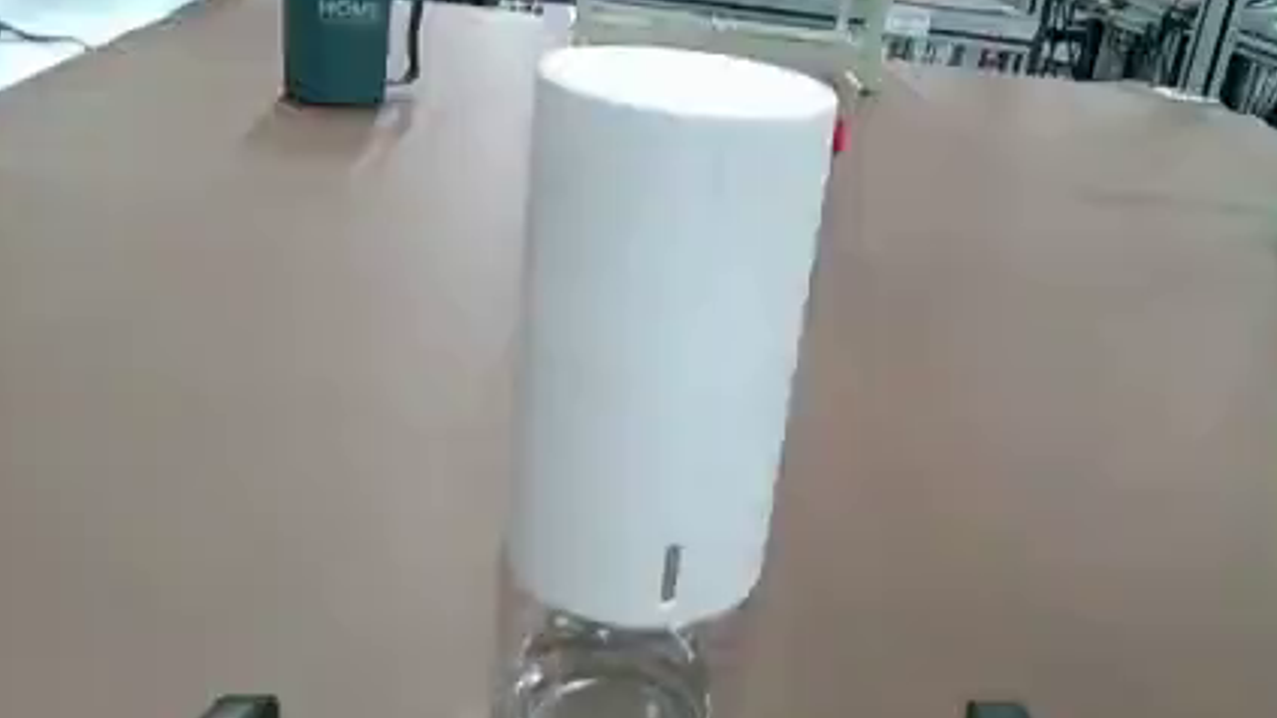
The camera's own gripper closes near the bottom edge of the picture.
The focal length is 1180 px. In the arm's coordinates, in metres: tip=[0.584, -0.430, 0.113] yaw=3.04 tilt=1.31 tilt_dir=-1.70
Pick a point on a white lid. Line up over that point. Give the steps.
White lid: at (668, 351)
Where the gripper would land: below the picture
Error right in the picture ≈ 0.001 m
Error up in the picture ≈ 0.090 m
Picture right, in the arm's axes = (cos(yaw), sin(yaw)) = (cos(3.04), sin(3.04)) = (-0.995, 0.101)
Picture up, in the arm's axes = (-sin(yaw), cos(yaw)) = (-0.101, -0.995)
Move = error right × picture right + error up × picture up = 0.001 × (-0.995, 0.101) + 0.090 × (-0.101, -0.995) = (-0.010, -0.089) m
New position = tip + move = (0.584, -0.430) + (-0.010, -0.089) = (0.574, -0.519) m
Distance to move = √((-0.010)² + (-0.089)²) = 0.090 m
Lined up already (within 0.02 m)? 0.090 ≥ 0.02, so no
